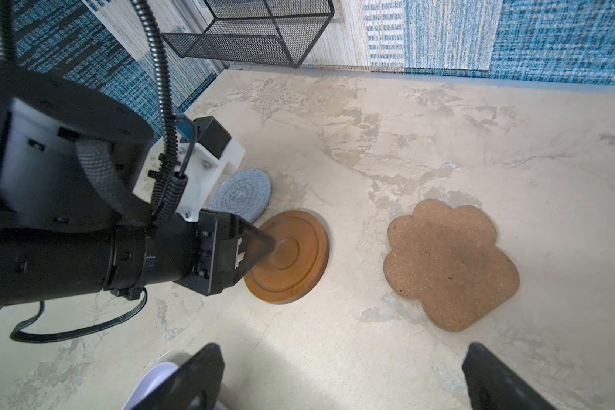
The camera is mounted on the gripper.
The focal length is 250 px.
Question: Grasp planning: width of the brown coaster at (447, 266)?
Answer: ~113 millimeters.

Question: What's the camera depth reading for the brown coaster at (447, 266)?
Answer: ~243 millimeters.

